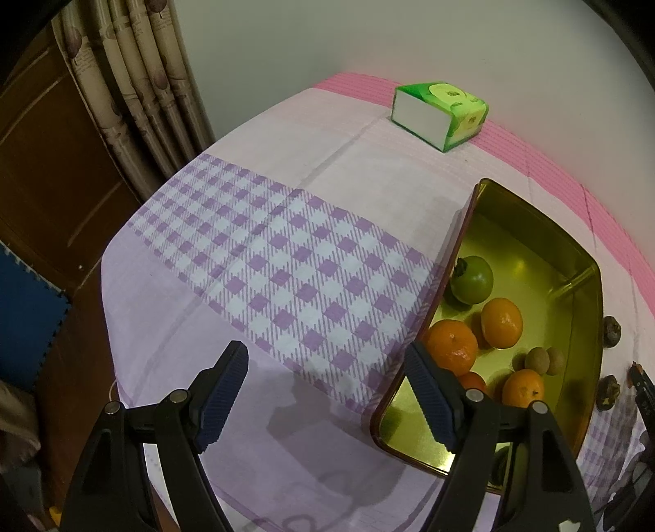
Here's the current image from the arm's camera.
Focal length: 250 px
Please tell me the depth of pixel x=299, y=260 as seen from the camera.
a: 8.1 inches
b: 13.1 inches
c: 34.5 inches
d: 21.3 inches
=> a
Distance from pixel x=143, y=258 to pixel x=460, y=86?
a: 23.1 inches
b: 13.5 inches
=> a
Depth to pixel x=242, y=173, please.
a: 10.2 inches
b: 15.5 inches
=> a
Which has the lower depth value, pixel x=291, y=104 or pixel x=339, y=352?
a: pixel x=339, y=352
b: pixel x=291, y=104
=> a
